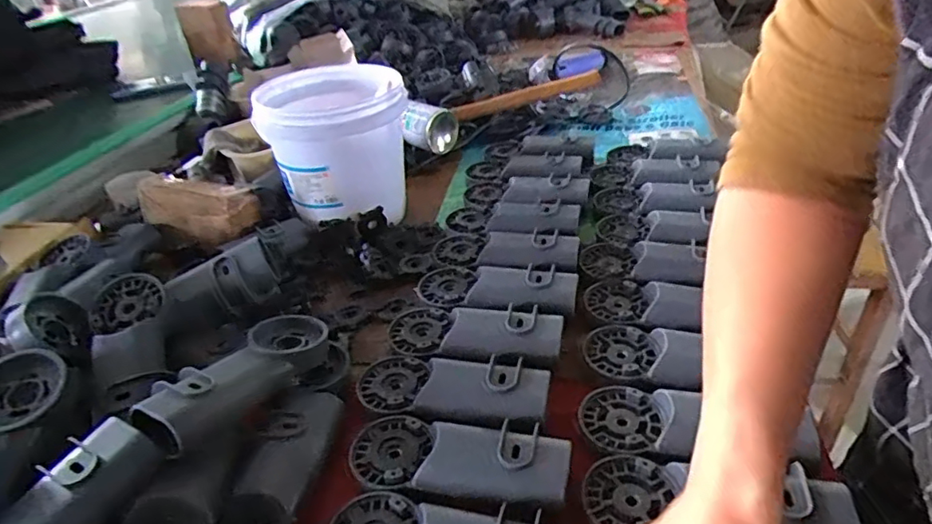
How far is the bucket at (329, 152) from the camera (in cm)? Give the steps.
Opposite edges: (328, 66), (328, 221)
Actual size: about 19.5 cm
Size in pixels = 221 - 66 = 155 px
Focal length: about 580 px
Depth = focal length * actual size / size in pixels = 580 * 19.5 / 155 = 73.0 cm
